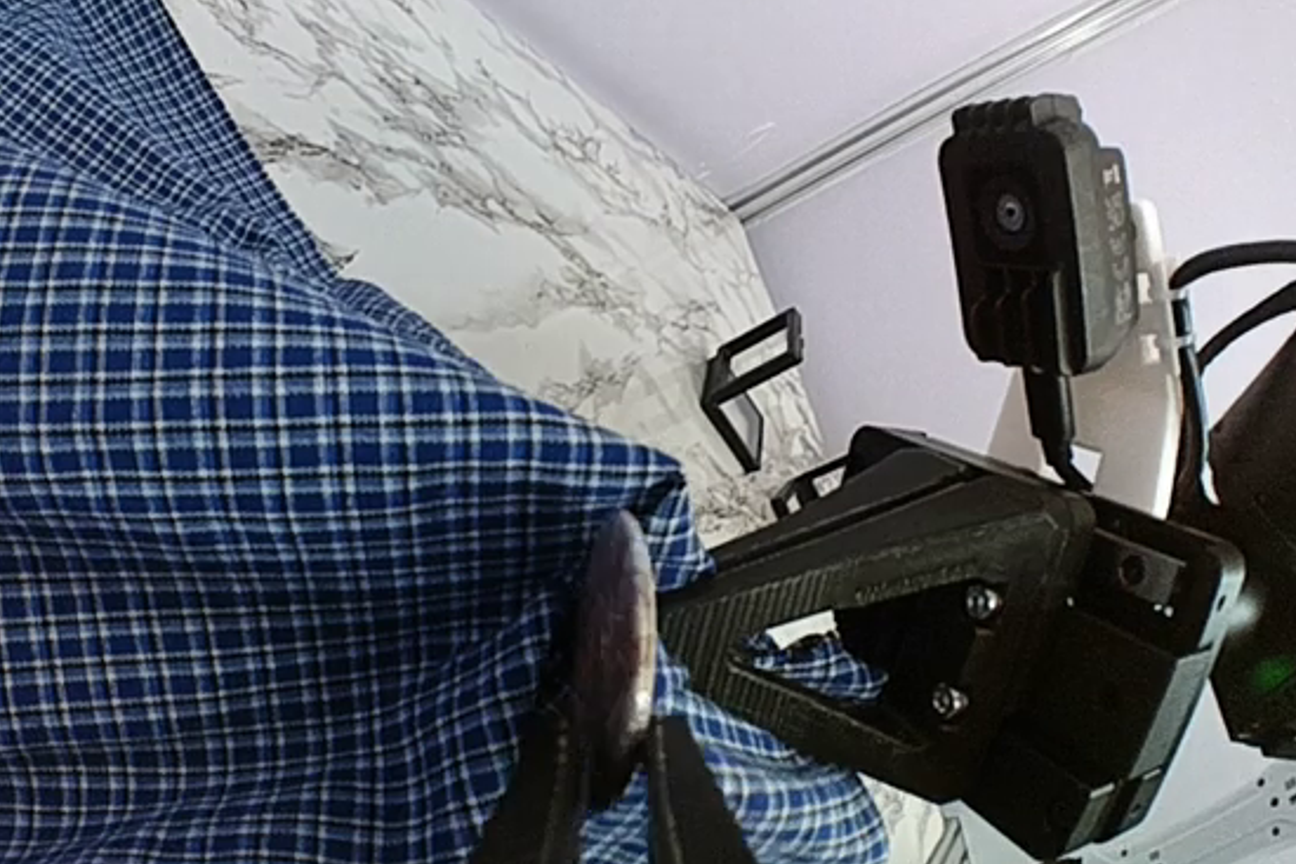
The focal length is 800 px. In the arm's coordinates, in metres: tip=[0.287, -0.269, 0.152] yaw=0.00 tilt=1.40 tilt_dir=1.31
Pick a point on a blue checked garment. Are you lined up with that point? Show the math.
Blue checked garment: at (210, 556)
Where the gripper would land if lowered vertically: (468, 775)
Error right in the image ≈ -0.040 m
Error up in the image ≈ 0.022 m
Image right, in the arm's axes = (cos(yaw), sin(yaw)) = (cos(0.00), sin(0.00)) = (1.000, 0.000)
Image up, in the arm's axes = (-sin(yaw), cos(yaw)) = (0.000, 1.000)
Move = error right · image right + error up · image up = -0.040 · (1.000, 0.000) + 0.022 · (0.000, 1.000) = (-0.040, 0.022) m
Goal = tip + move = (0.287, -0.269) + (-0.040, 0.022) = (0.247, -0.247) m
Length of the move = √((-0.040)² + 0.022²) = 0.046 m
Lined up (within 0.02 m)? 0.046 ≥ 0.02, so no
